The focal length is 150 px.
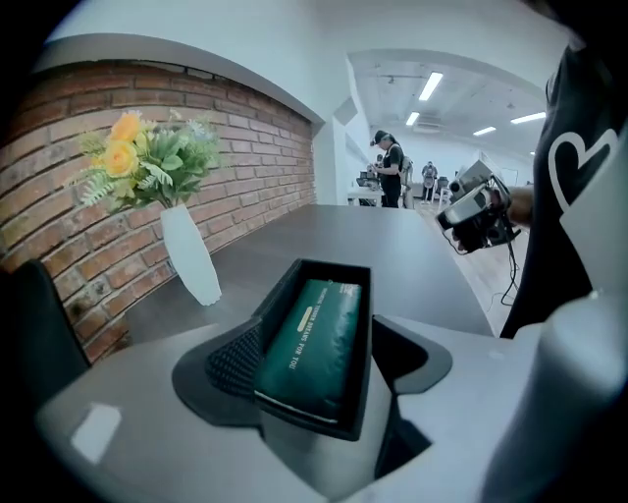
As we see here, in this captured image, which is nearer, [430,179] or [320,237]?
[320,237]

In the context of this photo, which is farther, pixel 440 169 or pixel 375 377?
pixel 440 169

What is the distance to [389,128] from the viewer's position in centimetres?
396.6

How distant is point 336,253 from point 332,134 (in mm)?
1080

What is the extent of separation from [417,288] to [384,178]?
1791 millimetres

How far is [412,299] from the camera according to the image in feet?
0.832

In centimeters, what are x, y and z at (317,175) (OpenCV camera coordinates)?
(1.9, -63.5, 118.1)

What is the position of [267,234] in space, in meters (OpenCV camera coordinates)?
(-0.200, -0.065, 0.602)

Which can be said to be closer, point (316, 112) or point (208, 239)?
point (208, 239)

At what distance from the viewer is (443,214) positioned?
0.158m

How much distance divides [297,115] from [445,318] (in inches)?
49.79

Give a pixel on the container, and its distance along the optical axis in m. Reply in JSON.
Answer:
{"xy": [334, 267], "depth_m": 0.230}

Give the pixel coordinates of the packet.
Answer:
(308,365)

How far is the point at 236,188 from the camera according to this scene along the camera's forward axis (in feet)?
1.763

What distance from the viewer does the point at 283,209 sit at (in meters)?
0.853

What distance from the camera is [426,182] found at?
381.7 cm

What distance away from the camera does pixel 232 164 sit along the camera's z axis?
49.1cm

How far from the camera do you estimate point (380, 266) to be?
357 mm

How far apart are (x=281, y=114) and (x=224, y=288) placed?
37.03 inches
